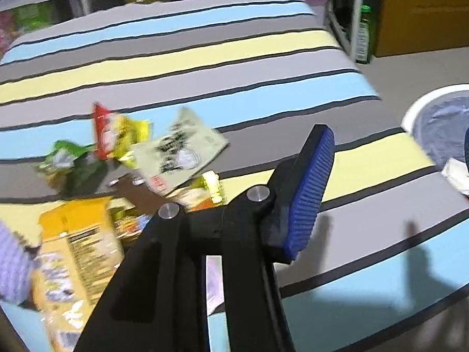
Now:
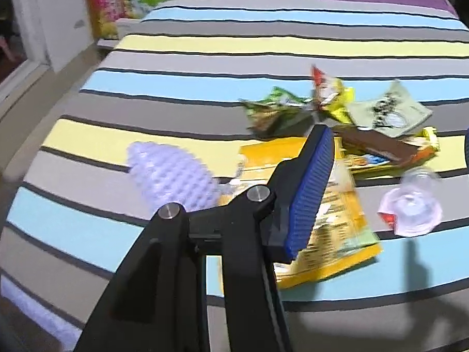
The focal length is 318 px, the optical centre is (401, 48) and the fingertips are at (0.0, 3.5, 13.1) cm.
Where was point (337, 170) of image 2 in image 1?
[106, 242]
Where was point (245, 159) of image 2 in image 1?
[42, 230]
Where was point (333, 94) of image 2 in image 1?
[115, 138]
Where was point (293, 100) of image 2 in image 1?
[71, 155]
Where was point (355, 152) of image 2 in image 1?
[133, 212]
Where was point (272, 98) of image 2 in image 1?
[49, 159]
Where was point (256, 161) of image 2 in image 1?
[51, 231]
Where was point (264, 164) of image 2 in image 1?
[59, 233]
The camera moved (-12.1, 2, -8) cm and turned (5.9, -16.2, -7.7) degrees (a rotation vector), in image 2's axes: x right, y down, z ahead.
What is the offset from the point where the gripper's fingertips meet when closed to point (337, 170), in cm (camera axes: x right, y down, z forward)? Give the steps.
Match in image 1: (106, 242)
Lens distortion: too large to triangulate
Depth ≈ 22.2 cm
Right of the camera ≈ -4.9 cm
Down from the camera ≈ 9.2 cm
From the fingertips = (right, down, depth) − fingertips = (-4.9, 9.2, 22.2) − (0.0, 3.5, 13.1) = (-4.9, 5.7, 9.1) cm
Between the fingers? no
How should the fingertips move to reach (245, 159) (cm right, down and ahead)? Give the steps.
Match in image 1: (42, 230)
Lens distortion: too large to triangulate
Depth ≈ 21.2 cm
Right of the camera ≈ -12.0 cm
Down from the camera ≈ 8.5 cm
From the fingertips = (right, down, depth) − fingertips = (-12.0, 8.5, 21.2) − (0.0, 3.5, 13.1) = (-12.0, 5.0, 8.1) cm
Between the fingers? no
